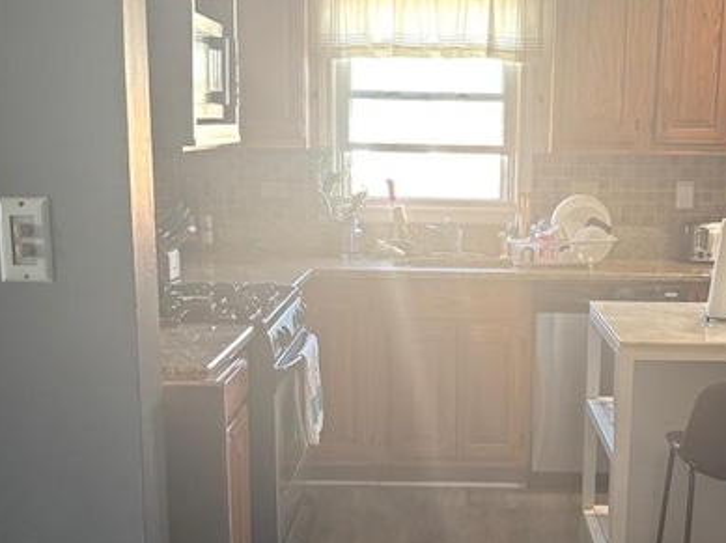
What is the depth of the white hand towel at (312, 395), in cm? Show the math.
Edge pixels: (308, 332), (316, 445)
Physical size ≈ 38.3 cm
Size in pixels = √((316 - 308)² + (445 - 332)²) = 113 px
Focal length ≈ 1160 px
Distance = focal length · physical size / size in pixels = 1160 · 38.3 / 113 = 393.2 cm
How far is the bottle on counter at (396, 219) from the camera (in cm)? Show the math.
Edge pixels: (393, 178), (402, 252)
Physical size ≈ 33.0 cm
Size in pixels = √((402 - 393)² + (252 - 178)²) = 75 px
Distance = focal length · physical size / size in pixels = 1160 · 33.0 / 75 = 510.4 cm
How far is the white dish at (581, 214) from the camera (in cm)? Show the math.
Edge pixels: (549, 219), (612, 219)
Physical size ≈ 26.9 cm
Size in pixels = 612 - 549 = 63 px
Distance = focal length · physical size / size in pixels = 1160 · 26.9 / 63 = 495.3 cm
